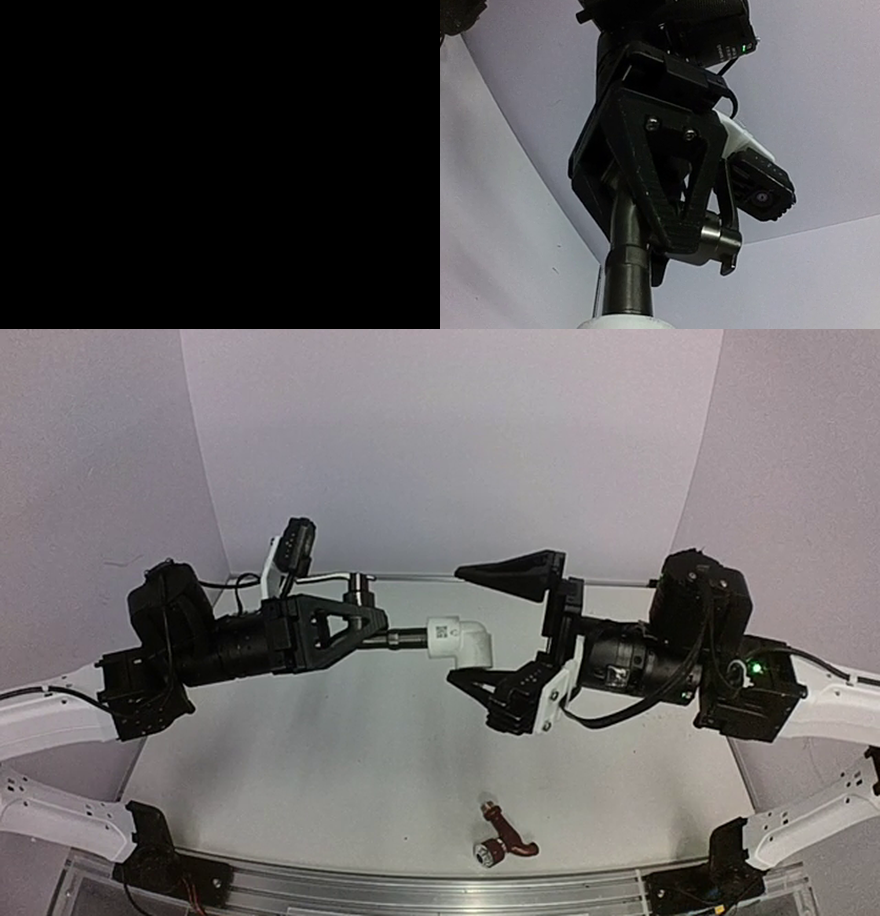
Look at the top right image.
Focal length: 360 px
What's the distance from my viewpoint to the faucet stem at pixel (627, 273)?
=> About 5.2 inches.
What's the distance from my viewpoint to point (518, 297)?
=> About 23.5 inches.
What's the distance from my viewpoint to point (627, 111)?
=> About 6.6 inches.
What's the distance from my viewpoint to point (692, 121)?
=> About 7.2 inches.
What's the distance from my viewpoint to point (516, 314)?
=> About 22.6 inches.
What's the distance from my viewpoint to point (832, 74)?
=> About 25.0 inches.
